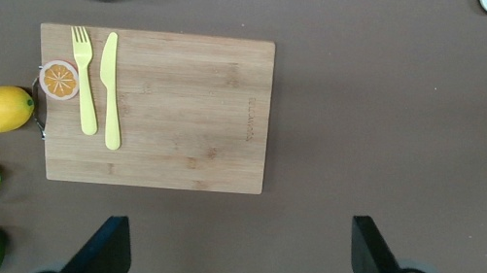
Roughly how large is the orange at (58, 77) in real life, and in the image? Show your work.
True size ≈ 5.6 cm
Endpoints: (58, 60), (58, 99)
Size in pixels = 99 - 60 = 39 px
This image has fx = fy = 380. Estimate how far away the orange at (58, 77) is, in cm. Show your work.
Depth = focal length · true size / size in pixels = 380 · 5.6 / 39 = 54.6 cm
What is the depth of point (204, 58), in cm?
53.9
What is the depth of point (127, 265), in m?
0.149
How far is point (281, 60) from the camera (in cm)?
55.9
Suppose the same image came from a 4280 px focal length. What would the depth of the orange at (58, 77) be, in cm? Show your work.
Depth = focal length · true size / size in pixels = 4280 · 5.6 / 39 = 614.6 cm
